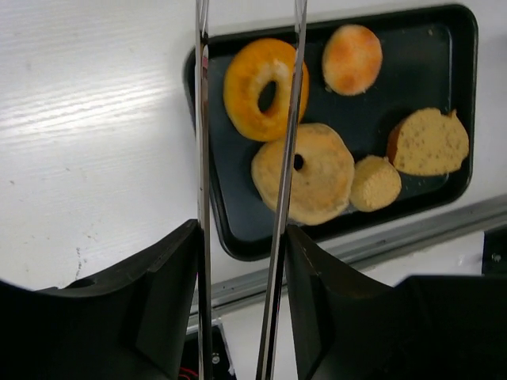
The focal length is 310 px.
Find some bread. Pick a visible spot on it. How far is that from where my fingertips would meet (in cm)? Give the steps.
Where the fingertips would meet: at (240, 227), depth ~ 14.9 cm
Bread: at (428, 144), depth ~ 37.5 cm
Forward = object depth - fingertip depth = 37.5 - 14.9 = 22.6 cm
Right of the fingertips ~ 21.9 cm
Down from the fingertips ~ -7.6 cm
Total distance = sqrt(forward**2 + right**2 + down**2) = sqrt(22.6**2 + 21.9**2 + (-7.6)**2) = 32.4 cm
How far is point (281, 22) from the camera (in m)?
0.32
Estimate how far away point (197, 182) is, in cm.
33.7
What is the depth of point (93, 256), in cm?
33.2
